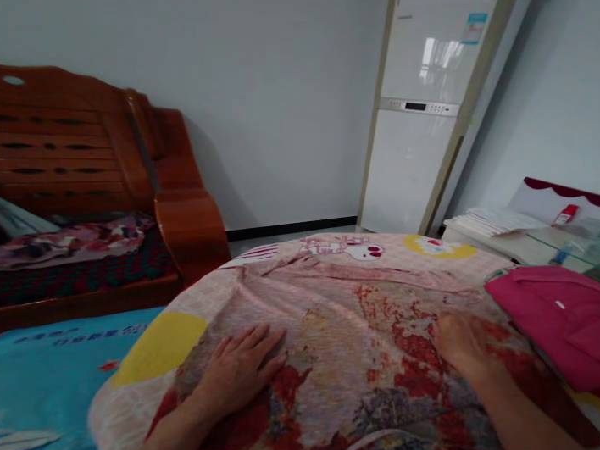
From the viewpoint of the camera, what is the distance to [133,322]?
0.634 metres

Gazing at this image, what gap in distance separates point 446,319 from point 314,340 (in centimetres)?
21.8

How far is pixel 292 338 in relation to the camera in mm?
433

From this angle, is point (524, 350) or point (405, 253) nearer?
point (524, 350)

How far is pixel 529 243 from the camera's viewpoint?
87.7 centimetres

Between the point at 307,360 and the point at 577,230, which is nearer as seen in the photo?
the point at 307,360

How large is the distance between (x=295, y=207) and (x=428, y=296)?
4.690 feet

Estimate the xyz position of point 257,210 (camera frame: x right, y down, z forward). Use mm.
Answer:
(-258, -124, 1967)

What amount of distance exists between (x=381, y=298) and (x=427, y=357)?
168mm

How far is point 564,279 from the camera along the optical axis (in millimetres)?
379

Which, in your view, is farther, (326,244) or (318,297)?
(326,244)

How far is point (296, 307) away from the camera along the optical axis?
0.501 meters

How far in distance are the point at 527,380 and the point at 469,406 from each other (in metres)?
0.120

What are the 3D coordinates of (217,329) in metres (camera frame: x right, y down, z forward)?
(-0.128, 0.226, 0.468)

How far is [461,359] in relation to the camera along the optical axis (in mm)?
294

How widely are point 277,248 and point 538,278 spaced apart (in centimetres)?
60.4

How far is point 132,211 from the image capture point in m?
1.317

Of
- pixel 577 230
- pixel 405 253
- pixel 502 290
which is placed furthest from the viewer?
pixel 577 230

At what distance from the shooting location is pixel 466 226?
3.324 ft

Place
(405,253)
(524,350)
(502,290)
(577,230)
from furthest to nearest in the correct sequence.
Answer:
(577,230)
(405,253)
(502,290)
(524,350)

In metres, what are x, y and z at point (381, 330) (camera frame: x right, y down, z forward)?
(0.141, 0.245, 0.432)

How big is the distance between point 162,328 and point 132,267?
54.0cm

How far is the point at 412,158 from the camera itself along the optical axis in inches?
67.44
